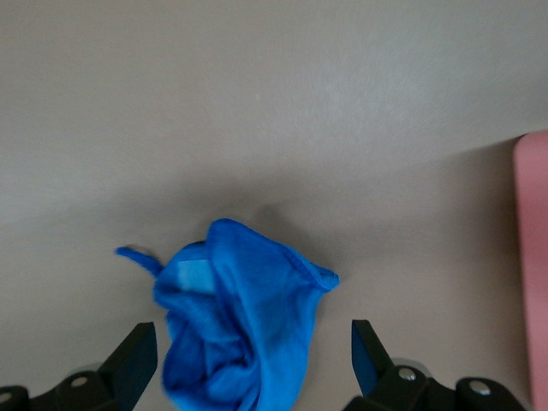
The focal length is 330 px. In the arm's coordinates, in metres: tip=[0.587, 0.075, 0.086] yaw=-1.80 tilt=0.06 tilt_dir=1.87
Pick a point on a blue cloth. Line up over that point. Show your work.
Blue cloth: pixel (241, 294)
Going straight down, the gripper lands at: (261, 290)
Error right in the picture ≈ -0.012 m
Error up in the picture ≈ -0.001 m
Picture right, in the arm's axes = (cos(yaw), sin(yaw)) = (cos(-1.80), sin(-1.80)) = (-0.227, -0.974)
Picture up, in the arm's axes = (-sin(yaw), cos(yaw)) = (0.974, -0.227)
Move = error right * picture right + error up * picture up = -0.012 * (-0.227, -0.974) + (-0.001) * (0.974, -0.227) = (0.002, 0.012) m
New position = tip + move = (0.587, 0.075) + (0.002, 0.012) = (0.589, 0.087) m
Distance to move = sqrt(0.002^2 + 0.012^2) = 0.012 m
Lined up before the move (within 0.02 m)? 0.012 < 0.02, so yes
